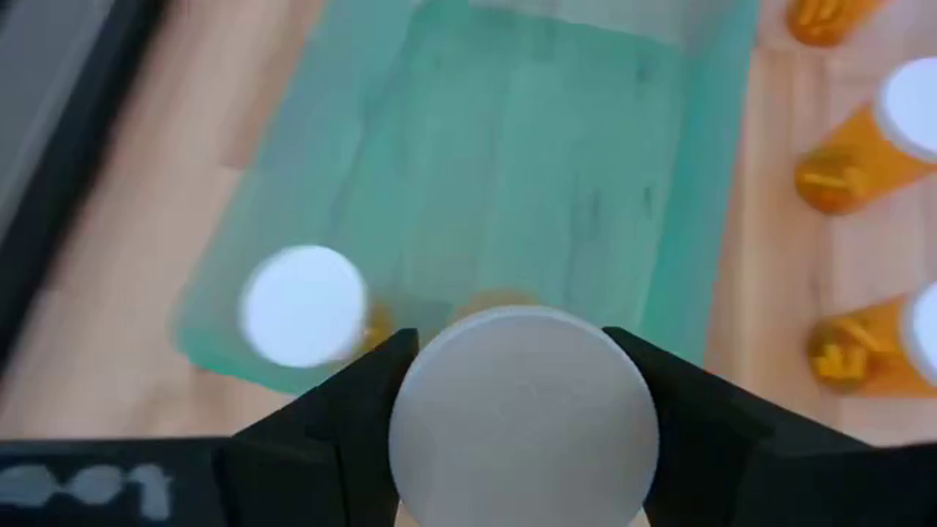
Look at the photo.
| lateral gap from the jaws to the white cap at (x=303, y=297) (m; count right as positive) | -0.07 |
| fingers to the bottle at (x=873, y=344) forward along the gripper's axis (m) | 0.07 |
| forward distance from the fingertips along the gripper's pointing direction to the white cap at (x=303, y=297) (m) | 0.06 |
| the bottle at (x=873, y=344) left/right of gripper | right |
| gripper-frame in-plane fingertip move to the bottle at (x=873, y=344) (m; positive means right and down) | [0.15, 0.04] |
